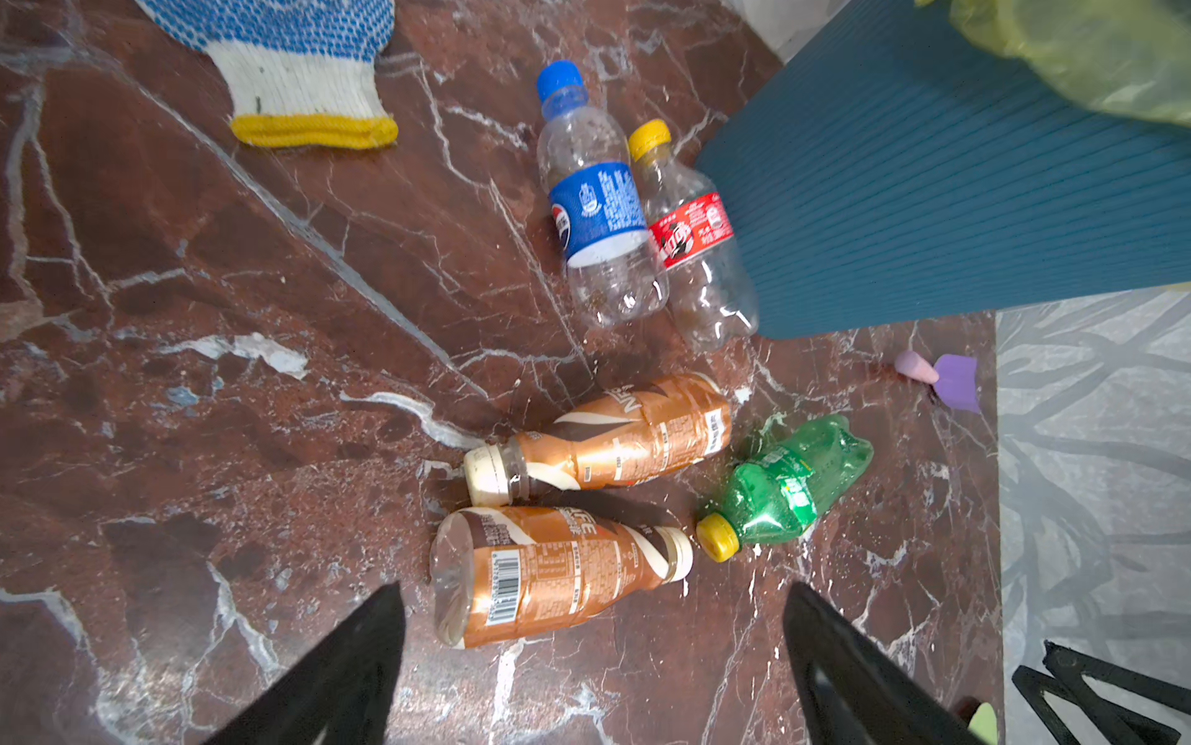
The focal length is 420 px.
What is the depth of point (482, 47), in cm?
28.5
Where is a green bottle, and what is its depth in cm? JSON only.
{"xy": [788, 485], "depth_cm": 31.2}
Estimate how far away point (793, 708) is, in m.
0.354
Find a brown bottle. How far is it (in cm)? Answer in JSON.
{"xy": [634, 436], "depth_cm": 24.1}
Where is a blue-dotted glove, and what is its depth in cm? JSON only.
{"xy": [291, 53], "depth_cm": 22.0}
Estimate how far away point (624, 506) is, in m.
0.297
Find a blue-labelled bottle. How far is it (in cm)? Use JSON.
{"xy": [614, 262], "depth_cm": 25.2}
